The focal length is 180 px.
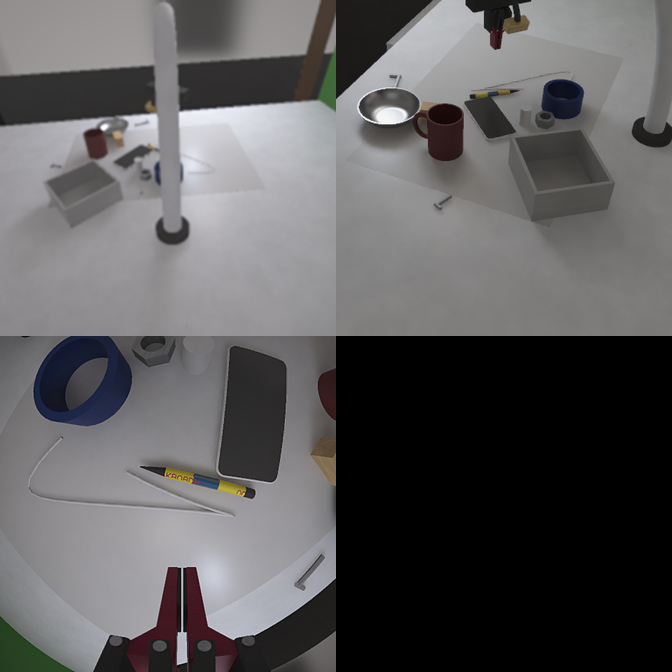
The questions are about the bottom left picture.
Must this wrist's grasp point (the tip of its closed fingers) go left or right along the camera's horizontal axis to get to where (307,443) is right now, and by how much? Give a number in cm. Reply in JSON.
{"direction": "right", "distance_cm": 15.8}

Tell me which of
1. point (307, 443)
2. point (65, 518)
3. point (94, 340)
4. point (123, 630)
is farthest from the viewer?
point (123, 630)

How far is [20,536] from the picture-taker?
0.748 ft

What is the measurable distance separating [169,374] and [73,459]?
0.141 meters

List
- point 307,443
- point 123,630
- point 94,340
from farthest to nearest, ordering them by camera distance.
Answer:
1. point 123,630
2. point 307,443
3. point 94,340

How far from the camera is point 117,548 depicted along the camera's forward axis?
216 mm

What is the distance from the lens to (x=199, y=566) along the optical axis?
217mm

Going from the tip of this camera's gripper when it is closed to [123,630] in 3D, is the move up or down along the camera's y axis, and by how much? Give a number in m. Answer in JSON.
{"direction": "down", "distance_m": 0.196}

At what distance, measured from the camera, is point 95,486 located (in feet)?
0.635

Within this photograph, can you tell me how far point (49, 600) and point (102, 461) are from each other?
30.6 cm

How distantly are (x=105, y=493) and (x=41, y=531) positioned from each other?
13.2 cm

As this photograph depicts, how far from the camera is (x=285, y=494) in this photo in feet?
0.594

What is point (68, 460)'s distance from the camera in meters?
0.186

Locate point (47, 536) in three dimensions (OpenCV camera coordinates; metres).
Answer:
(-0.179, 0.047, 0.221)

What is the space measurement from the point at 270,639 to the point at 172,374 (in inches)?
115.11

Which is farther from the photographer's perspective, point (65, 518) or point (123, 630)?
point (123, 630)

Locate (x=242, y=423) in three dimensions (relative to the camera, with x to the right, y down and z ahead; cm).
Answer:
(7.2, -8.0, 15.5)

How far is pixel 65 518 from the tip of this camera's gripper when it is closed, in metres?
0.182

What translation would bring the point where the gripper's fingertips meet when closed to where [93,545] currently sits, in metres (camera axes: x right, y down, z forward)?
(-0.105, 0.007, 0.119)

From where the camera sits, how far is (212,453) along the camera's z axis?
0.175 metres

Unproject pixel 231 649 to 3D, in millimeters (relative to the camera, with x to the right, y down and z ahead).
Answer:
(20, 49, 43)

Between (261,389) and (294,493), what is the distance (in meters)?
0.127

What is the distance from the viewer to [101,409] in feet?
0.450

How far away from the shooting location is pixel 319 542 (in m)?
0.198

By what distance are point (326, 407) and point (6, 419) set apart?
0.443 meters
